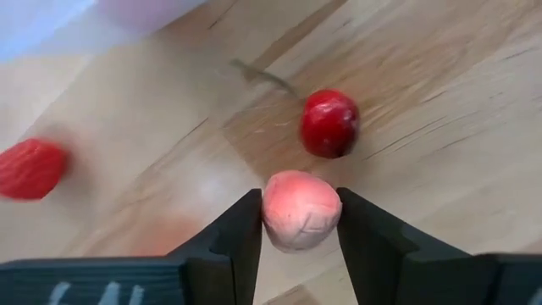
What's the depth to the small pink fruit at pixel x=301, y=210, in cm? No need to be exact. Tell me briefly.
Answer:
That's 9 centimetres.
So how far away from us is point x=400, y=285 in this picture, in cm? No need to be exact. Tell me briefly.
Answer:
Roughly 6 centimetres from the viewpoint.
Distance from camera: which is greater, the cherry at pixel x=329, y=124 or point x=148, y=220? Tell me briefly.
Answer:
I think point x=148, y=220.
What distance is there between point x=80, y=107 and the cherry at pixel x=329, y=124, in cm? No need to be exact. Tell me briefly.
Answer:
It comes to 11 centimetres.
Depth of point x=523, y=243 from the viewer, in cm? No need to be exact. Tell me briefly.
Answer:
It's about 11 centimetres away.
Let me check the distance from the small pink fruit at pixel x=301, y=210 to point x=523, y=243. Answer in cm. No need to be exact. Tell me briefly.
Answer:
10 centimetres
